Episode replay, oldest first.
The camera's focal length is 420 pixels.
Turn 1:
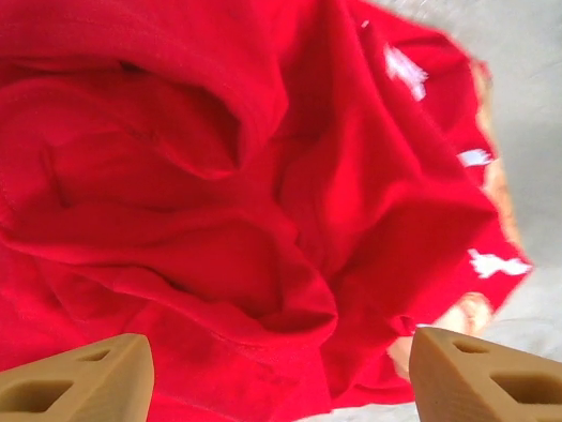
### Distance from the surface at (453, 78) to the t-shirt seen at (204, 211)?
That's roughly 162 millimetres.

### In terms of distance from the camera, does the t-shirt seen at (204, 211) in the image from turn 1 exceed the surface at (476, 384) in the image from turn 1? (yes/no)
Yes

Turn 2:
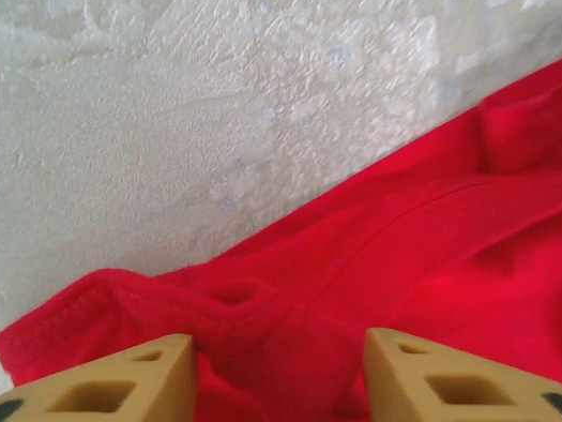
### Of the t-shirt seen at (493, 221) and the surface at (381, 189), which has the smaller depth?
The t-shirt seen at (493, 221), I think.

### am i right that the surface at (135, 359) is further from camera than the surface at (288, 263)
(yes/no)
No

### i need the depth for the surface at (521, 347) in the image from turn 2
117 millimetres or so.

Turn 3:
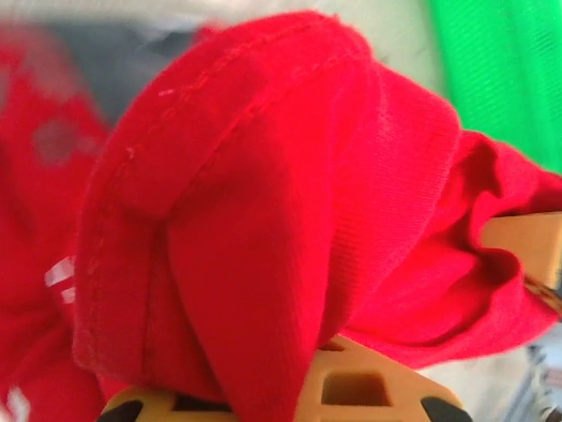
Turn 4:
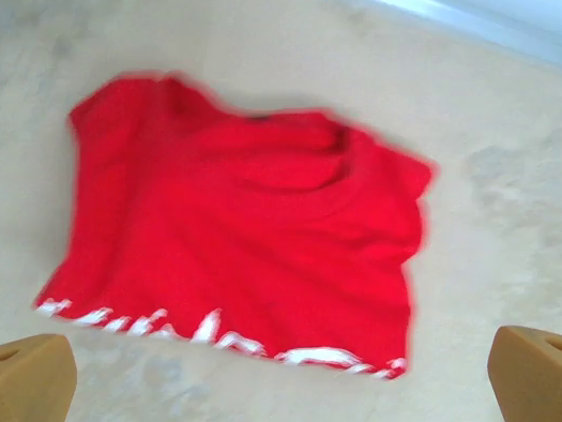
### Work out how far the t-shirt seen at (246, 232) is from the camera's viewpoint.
Maybe 275 millimetres.

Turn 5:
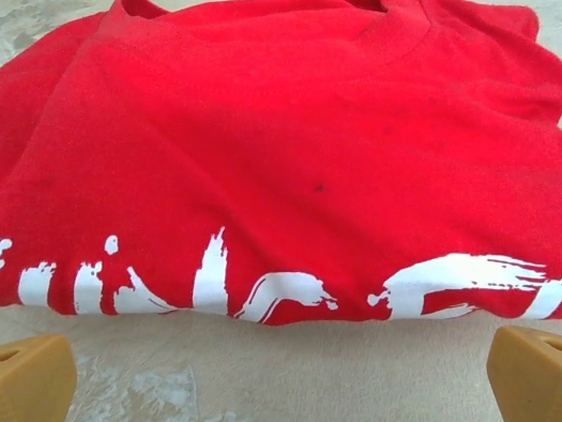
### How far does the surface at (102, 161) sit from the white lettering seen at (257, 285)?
I get 65 millimetres.

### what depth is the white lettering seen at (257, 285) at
It's 137 millimetres away.

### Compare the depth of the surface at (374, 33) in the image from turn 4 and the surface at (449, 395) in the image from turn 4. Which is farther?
I think the surface at (374, 33) in the image from turn 4.

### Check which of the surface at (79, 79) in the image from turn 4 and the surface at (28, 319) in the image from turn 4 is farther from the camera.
It's the surface at (79, 79) in the image from turn 4.

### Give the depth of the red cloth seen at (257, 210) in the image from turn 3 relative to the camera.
That's 59 millimetres.

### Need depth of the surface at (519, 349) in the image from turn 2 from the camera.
Its depth is about 117 millimetres.

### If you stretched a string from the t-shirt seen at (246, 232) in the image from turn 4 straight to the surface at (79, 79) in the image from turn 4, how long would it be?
That's roughly 177 millimetres.

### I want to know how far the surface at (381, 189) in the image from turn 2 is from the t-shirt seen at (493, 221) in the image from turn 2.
I'd say 33 millimetres.

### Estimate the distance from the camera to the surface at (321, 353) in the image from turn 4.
Estimated at 276 millimetres.

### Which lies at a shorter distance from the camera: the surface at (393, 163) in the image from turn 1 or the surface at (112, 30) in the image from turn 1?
The surface at (112, 30) in the image from turn 1.

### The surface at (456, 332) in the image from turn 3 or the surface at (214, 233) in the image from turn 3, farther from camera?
the surface at (456, 332) in the image from turn 3

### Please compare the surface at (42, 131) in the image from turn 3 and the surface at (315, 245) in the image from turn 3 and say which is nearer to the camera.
The surface at (315, 245) in the image from turn 3.

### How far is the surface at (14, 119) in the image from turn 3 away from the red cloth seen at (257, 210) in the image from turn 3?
I'd say 152 millimetres.

